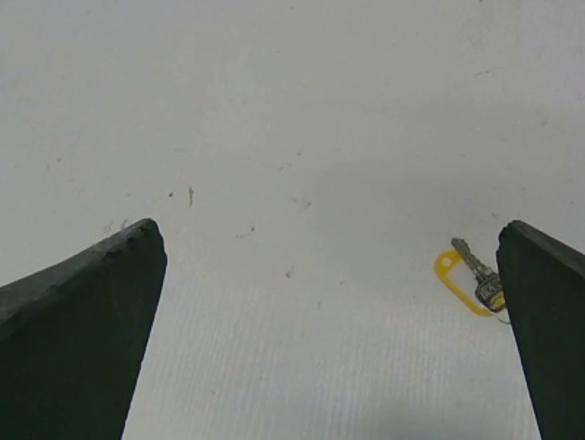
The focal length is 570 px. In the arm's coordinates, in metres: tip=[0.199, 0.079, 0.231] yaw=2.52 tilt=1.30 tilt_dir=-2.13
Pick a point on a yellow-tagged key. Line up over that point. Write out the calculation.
Yellow-tagged key: pixel (469, 279)
Where the gripper would land: (407, 334)
Offset right in the image ≈ 0.041 m
Offset up in the image ≈ 0.033 m
Image right, in the arm's axes = (cos(yaw), sin(yaw)) = (cos(2.52), sin(2.52)) = (-0.813, 0.582)
Image up, in the arm's axes = (-sin(yaw), cos(yaw)) = (-0.582, -0.813)
Move = offset right * image right + offset up * image up = 0.041 * (-0.813, 0.582) + 0.033 * (-0.582, -0.813) = (-0.053, -0.003) m
New position = tip + move = (0.199, 0.079) + (-0.053, -0.003) = (0.146, 0.076) m
Length of the move = sqrt((-0.053)^2 + (-0.003)^2) = 0.053 m
Lined up already (within 0.02 m)? 0.053 >= 0.02, so no
